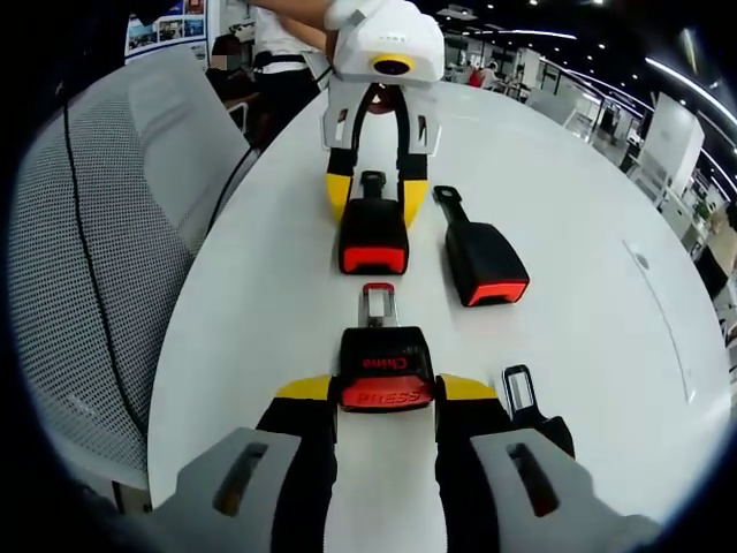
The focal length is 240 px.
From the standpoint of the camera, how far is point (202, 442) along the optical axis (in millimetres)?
96

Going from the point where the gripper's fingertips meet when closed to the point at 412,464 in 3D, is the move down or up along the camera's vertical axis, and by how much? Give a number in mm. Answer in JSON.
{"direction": "down", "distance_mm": 44}

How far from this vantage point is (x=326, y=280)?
0.184 m

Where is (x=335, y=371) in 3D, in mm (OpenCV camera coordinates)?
(-25, 59, 140)

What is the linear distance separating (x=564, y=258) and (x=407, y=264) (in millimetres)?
195

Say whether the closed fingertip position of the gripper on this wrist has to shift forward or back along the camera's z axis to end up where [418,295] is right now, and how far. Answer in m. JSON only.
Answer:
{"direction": "forward", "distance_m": 0.053}

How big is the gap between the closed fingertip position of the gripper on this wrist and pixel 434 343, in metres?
0.048

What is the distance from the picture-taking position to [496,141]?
410 mm

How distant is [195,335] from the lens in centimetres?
14.3

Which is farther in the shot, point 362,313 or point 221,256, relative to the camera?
point 221,256

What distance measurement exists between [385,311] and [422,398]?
0.065 m

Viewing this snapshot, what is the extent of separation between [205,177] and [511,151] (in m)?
0.520

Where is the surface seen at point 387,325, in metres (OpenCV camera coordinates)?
(0.007, 0.033, 0.155)

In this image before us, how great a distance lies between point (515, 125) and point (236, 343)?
2.620 feet

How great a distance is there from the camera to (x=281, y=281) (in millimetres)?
181

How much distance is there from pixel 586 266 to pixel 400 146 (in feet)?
0.834

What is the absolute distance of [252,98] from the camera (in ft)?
3.639

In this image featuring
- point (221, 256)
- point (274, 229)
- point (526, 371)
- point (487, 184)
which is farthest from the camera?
point (487, 184)

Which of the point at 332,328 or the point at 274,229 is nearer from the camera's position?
the point at 332,328

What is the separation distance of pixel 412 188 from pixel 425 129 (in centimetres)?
5.4

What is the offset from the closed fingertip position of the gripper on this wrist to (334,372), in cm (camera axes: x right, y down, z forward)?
(-3.0, -0.2, 1.4)

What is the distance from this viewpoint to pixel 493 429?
0.062 metres

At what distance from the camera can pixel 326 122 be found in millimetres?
165

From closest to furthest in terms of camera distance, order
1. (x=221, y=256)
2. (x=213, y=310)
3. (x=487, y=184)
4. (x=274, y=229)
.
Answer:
(x=213, y=310), (x=221, y=256), (x=274, y=229), (x=487, y=184)

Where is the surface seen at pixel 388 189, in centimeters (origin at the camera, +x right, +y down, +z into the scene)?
(1.4, -9.6, 26.6)

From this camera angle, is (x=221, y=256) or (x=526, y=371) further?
(x=221, y=256)

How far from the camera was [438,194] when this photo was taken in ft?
0.835
